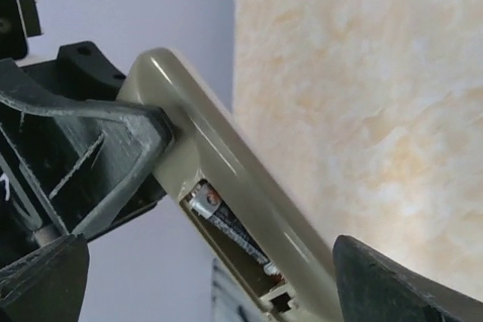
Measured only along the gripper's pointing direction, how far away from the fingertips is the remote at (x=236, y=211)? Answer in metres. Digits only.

0.017

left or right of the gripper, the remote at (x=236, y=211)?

right

